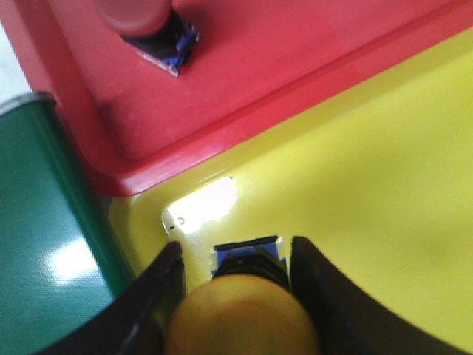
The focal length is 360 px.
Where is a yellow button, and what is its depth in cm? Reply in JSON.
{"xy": [241, 313], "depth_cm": 8.2}
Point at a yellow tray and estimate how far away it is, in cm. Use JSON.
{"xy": [370, 191], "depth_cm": 23.2}
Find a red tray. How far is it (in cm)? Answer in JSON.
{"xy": [244, 80], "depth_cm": 24.1}
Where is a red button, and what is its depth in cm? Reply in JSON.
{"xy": [136, 14], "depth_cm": 17.2}
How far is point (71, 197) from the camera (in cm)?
17.9
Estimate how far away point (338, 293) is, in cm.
8.0
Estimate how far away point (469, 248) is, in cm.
22.6
